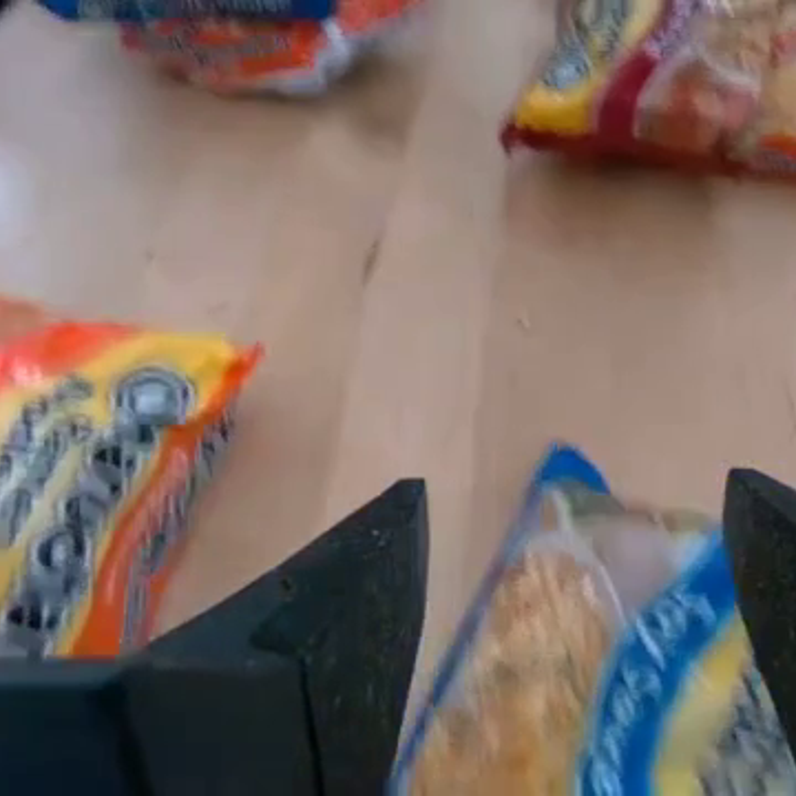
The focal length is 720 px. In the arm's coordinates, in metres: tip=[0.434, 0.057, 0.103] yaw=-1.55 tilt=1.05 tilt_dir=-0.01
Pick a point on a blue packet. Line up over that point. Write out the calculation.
Blue packet: pixel (600, 695)
Spot straight below the gripper: (534, 691)
Error right in the image ≈ 0.015 m
Error up in the image ≈ -0.001 m
Image right, in the arm's axes = (cos(yaw), sin(yaw)) = (cos(-1.55), sin(-1.55)) = (0.021, -1.000)
Image up, in the arm's axes = (-sin(yaw), cos(yaw)) = (1.000, 0.021)
Move = error right · image right + error up · image up = 0.015 · (0.021, -1.000) + (-0.001) · (1.000, 0.021) = (-0.001, -0.015) m
Target = tip + move = (0.434, 0.057) + (-0.001, -0.015) = (0.433, 0.042) m
Length of the move = √((-0.001)² + (-0.015)²) = 0.015 m
Lined up before moving (within 0.02 m)? 0.015 < 0.02, so yes
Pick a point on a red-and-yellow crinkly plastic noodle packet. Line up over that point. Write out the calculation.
Red-and-yellow crinkly plastic noodle packet: pixel (9, 449)
Spot straight below the gripper: (534, 691)
Error right in the image ≈ -0.134 m
Error up in the image ≈ 0.051 m
Image right, in the arm's axes = (cos(yaw), sin(yaw)) = (cos(-1.55), sin(-1.55)) = (0.021, -1.000)
Image up, in the arm's axes = (-sin(yaw), cos(yaw)) = (1.000, 0.021)
Move = error right · image right + error up · image up = -0.134 · (0.021, -1.000) + 0.051 · (1.000, 0.021) = (0.048, 0.135) m
Target = tip + move = (0.434, 0.057) + (0.048, 0.135) = (0.482, 0.192) m
Length of the move = √(0.048² + 0.135²) = 0.143 m
Lined up before moving (within 0.02 m)? 0.143 ≥ 0.02, so no
